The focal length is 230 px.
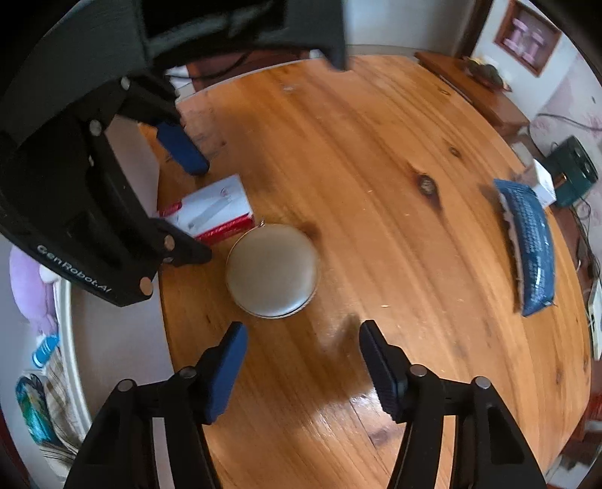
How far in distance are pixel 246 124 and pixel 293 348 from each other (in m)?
0.19

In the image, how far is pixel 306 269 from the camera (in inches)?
5.14

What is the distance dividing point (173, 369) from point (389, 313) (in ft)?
0.48

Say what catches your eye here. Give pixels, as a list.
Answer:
- small white box [544,184]
- blue packet [529,248]

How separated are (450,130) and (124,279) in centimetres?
29.0

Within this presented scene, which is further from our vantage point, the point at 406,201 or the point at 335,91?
the point at 335,91

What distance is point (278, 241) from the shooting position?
136 millimetres

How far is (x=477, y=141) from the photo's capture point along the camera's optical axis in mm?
177

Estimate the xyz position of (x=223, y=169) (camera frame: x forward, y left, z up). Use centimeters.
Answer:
(16.5, 6.3, 7.4)

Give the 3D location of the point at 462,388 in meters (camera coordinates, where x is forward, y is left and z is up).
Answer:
(0.063, -0.060, -0.047)

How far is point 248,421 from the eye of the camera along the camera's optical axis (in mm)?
117

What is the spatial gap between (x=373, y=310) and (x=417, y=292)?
0.03 m

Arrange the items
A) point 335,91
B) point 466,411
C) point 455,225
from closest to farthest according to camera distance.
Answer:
point 466,411
point 455,225
point 335,91

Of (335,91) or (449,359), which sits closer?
(449,359)

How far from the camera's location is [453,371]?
0.12 metres

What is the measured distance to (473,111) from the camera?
0.640ft

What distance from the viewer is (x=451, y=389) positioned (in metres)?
0.06

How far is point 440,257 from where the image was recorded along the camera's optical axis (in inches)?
5.60
